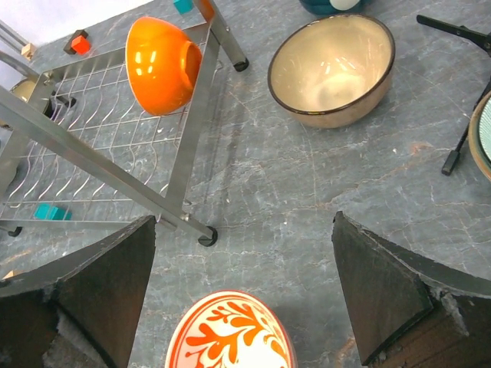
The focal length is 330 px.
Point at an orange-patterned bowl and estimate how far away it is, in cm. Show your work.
Position in the image: (163, 54)
Edges: (147, 112), (171, 24)
Span in pixels = √((171 - 147)² + (112 - 24)²) = 91 px
True span ≈ 10.4 cm
Depth = focal length × true span / span in pixels = 330 × 10.4 / 91 = 37.7 cm
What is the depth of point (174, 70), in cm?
37.4
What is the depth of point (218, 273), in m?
0.36
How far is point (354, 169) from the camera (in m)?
0.34
